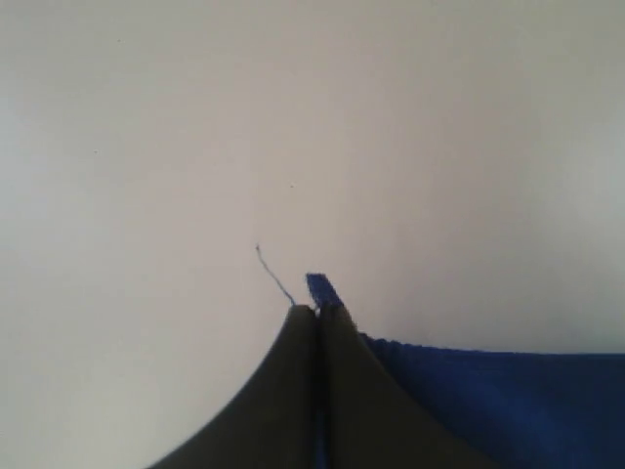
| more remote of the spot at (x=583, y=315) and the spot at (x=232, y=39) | the spot at (x=232, y=39) |
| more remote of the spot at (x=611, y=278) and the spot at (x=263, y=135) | the spot at (x=263, y=135) |
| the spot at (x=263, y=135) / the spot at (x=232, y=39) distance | 8.7 cm |
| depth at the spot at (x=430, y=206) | 27.1 cm |
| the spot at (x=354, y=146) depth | 29.2 cm |
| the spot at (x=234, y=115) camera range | 30.4 cm |
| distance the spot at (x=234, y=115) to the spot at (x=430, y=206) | 13.3 cm |
